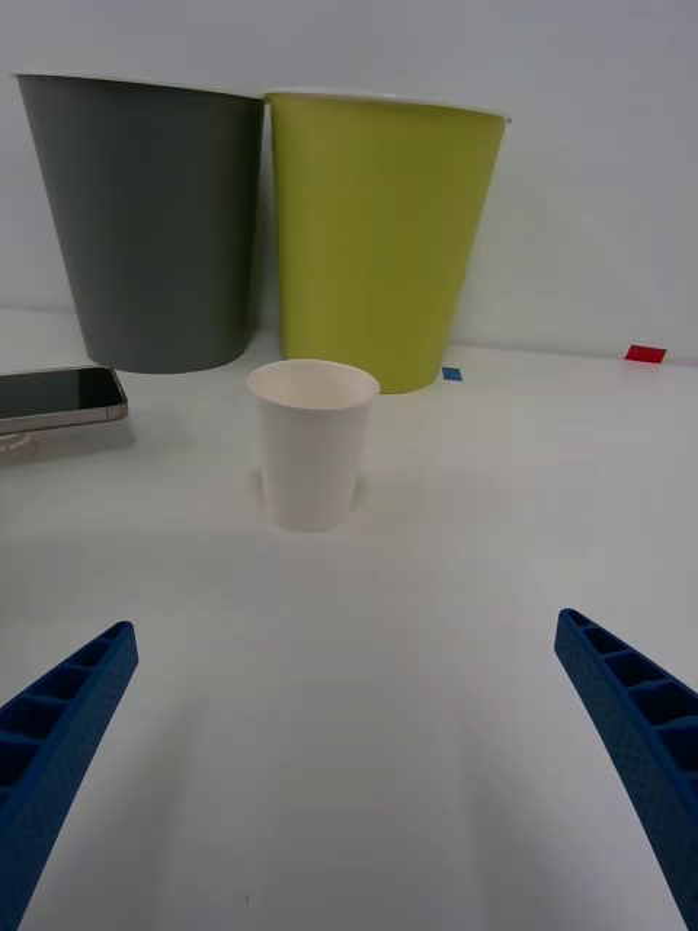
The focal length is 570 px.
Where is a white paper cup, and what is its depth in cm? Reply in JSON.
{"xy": [311, 428], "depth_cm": 28.6}
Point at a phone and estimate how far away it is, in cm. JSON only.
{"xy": [50, 399], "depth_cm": 37.2}
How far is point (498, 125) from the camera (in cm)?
42.9
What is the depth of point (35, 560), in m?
0.29
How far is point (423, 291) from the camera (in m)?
0.48
